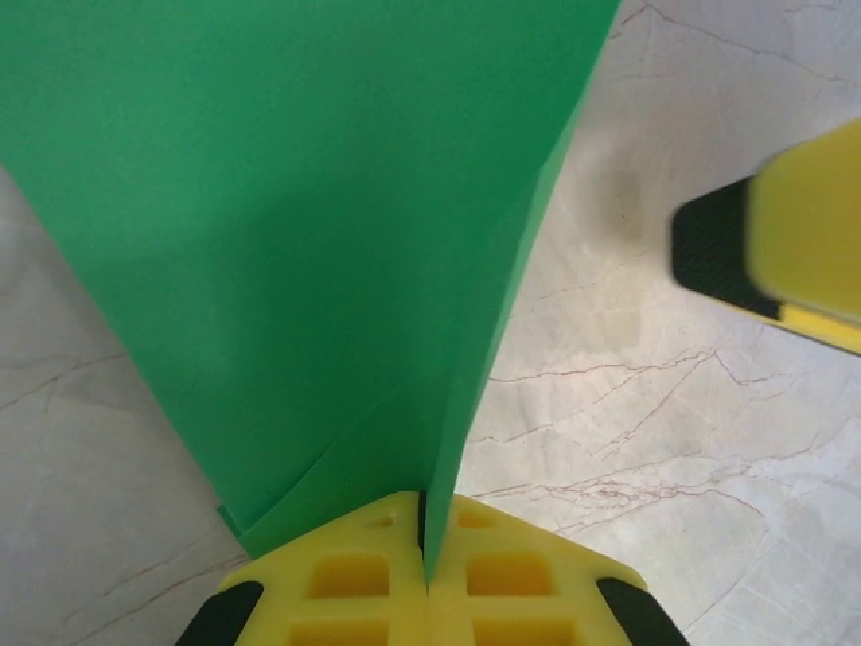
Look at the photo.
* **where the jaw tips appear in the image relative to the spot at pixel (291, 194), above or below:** below
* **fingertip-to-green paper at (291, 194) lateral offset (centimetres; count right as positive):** -2.1
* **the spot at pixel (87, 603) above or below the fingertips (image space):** below
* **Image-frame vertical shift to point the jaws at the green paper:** up
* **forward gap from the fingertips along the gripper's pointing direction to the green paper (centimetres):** 1.4
